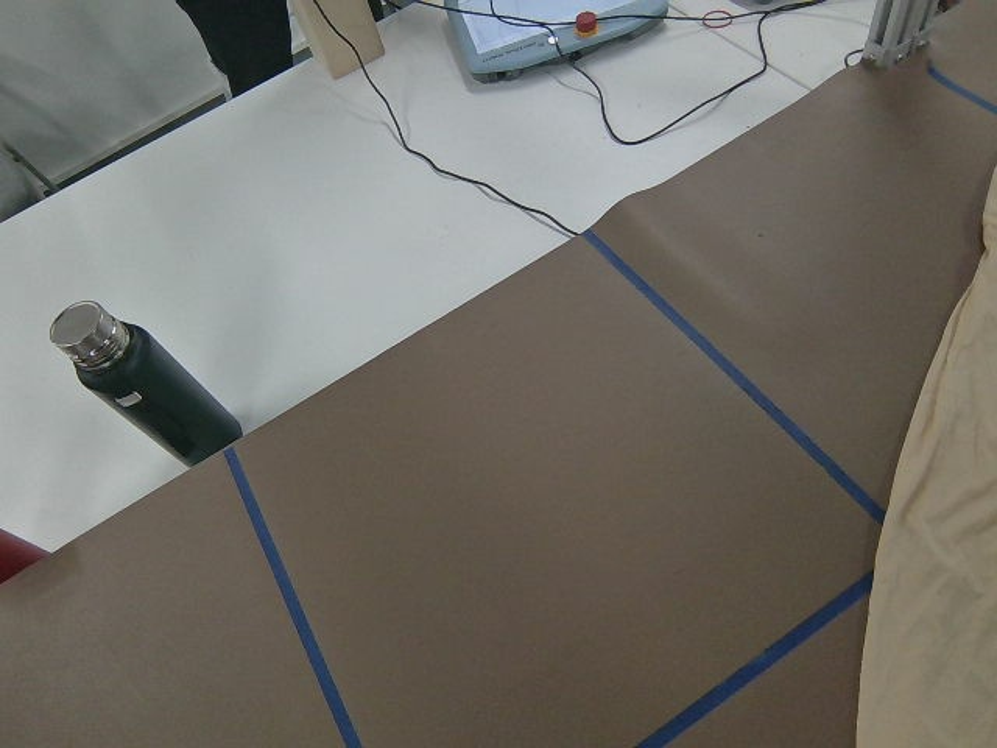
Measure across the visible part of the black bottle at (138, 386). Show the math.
Actual size ≈ 6.9 cm
Opposite edges: (115, 410), (171, 353)
Size in pixels = √((171 − 115)² + (410 − 353)²) = 80 px
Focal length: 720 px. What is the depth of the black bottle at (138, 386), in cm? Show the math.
Distance from the camera = focal length × actual size / size in pixels = 720 × 6.9 / 80 = 62.1 cm
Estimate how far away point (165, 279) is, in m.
0.952
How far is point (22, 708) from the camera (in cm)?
56.5
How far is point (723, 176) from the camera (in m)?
0.724
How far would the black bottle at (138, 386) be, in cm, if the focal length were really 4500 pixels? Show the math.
Distance from the camera = focal length × actual size / size in pixels = 4500 × 6.9 / 80 = 388.1 cm
